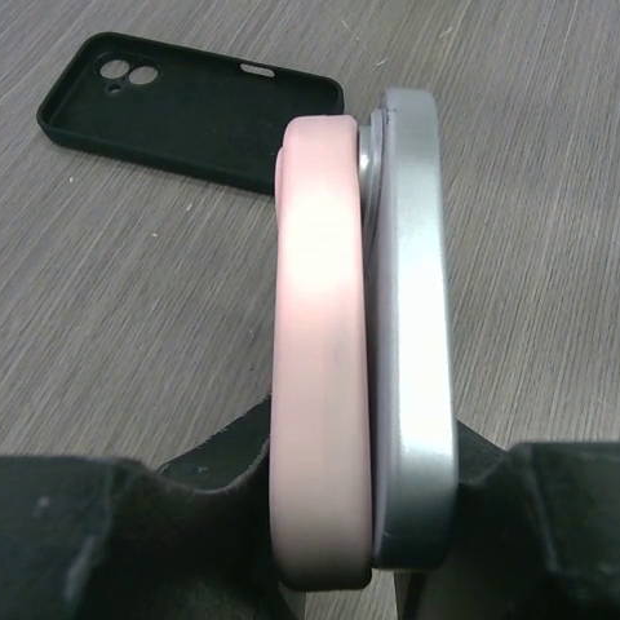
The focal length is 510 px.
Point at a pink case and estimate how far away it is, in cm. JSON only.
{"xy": [318, 459], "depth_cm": 6.6}
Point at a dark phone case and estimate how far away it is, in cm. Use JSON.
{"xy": [209, 122], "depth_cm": 26.8}
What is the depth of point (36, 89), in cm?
28.0
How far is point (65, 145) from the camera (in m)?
0.260
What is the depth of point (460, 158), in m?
0.269
